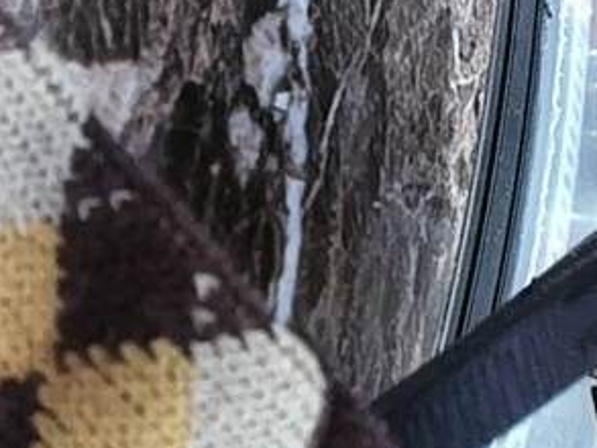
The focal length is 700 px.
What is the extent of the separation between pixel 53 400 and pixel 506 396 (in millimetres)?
48

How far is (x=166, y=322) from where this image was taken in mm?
64

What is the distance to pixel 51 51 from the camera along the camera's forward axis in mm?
70

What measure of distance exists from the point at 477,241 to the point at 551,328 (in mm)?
127

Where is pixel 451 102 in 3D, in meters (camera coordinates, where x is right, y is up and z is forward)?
(0.038, 0.030, 0.170)

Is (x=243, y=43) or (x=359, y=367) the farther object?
(x=359, y=367)

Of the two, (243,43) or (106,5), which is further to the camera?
(243,43)

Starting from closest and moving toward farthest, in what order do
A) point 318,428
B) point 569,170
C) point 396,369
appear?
point 318,428 → point 396,369 → point 569,170

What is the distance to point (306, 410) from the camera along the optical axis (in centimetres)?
6.9

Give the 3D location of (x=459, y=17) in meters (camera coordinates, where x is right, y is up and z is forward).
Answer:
(0.042, 0.053, 0.172)

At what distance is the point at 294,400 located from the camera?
69mm

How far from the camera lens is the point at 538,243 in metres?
0.240

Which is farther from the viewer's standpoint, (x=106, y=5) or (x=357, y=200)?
(x=357, y=200)

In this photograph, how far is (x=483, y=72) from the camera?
19.1cm

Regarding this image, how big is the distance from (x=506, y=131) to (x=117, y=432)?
0.177 metres

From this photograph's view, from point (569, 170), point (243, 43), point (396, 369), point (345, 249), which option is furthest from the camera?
point (569, 170)

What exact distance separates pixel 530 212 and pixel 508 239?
2.1 centimetres

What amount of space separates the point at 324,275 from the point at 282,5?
0.047m

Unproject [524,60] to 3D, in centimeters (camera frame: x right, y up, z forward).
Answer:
(7.8, 5.7, 22.9)

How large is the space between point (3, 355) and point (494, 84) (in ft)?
0.565

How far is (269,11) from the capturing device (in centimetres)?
10.3

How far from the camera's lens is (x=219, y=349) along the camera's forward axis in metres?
0.066

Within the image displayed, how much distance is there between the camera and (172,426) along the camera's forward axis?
64 millimetres
